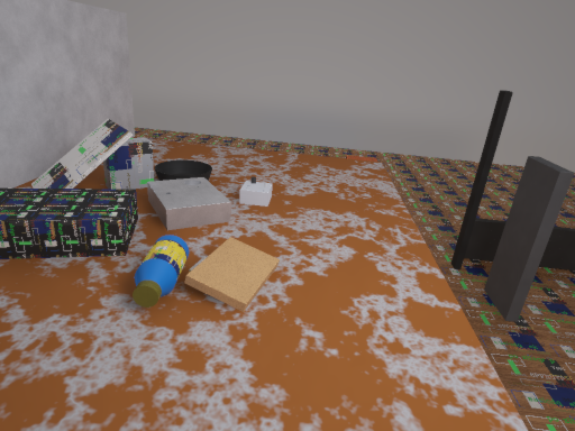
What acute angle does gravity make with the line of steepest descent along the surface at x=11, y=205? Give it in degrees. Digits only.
90
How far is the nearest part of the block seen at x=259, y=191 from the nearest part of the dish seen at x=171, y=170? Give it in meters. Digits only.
0.095
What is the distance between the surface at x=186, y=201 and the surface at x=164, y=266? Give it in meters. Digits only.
0.240
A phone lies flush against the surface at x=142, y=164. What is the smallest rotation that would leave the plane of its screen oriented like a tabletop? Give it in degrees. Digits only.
90
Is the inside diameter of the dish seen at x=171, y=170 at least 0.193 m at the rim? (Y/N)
N
